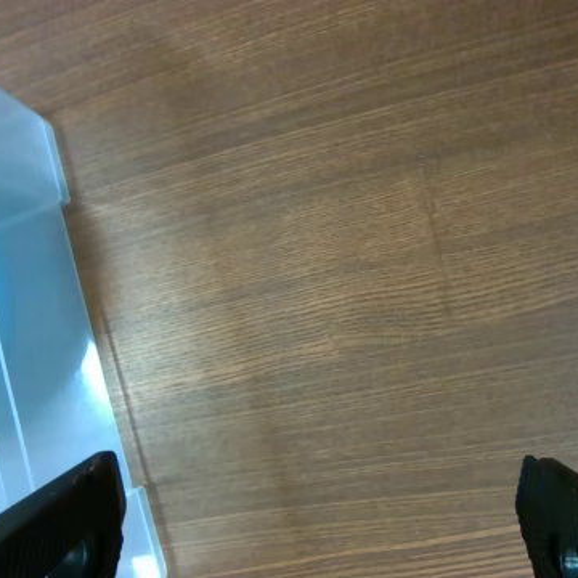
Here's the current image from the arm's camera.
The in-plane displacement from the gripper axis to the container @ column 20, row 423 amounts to 15.4 centimetres to the left and 9.4 centimetres down.
